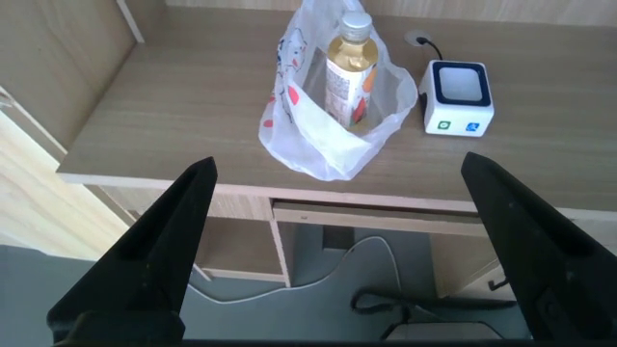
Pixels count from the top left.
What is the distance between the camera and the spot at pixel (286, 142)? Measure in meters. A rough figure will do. 0.45 m
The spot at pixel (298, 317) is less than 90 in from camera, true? yes
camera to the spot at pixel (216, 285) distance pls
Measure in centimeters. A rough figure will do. 106 cm
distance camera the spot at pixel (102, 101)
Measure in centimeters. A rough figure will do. 56 cm
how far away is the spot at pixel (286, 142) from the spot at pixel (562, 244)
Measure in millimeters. 390 mm
